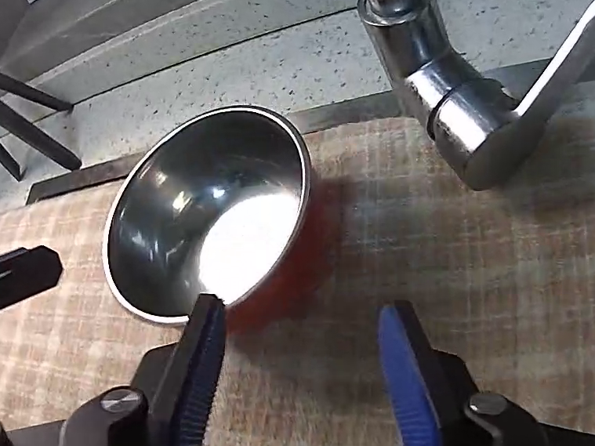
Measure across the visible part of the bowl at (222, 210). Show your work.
True size ≈ 11.3 cm
Edge pixels: (112, 205), (331, 228)
Size in the image = sqrt((331 - 112)^2 + (228 - 205)^2) = 220 px
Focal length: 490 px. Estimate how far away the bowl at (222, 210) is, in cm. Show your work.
Distance = focal length * true size / size in the image = 490 * 11.3 / 220 = 25.2 cm
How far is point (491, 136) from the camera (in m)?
0.176
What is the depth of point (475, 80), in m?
0.193
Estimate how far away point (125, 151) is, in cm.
40.4
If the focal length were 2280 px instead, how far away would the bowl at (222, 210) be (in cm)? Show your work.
Distance = focal length * true size / size in the image = 2280 * 11.3 / 220 = 117.1 cm
